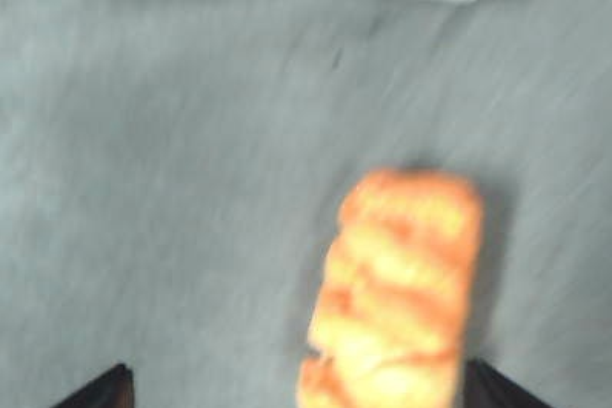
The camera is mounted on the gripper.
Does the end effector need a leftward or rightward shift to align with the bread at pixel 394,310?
right
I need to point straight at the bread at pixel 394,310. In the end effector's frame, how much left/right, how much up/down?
0.035 m to the right; 0.048 m down
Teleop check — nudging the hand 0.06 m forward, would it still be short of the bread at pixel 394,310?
Yes
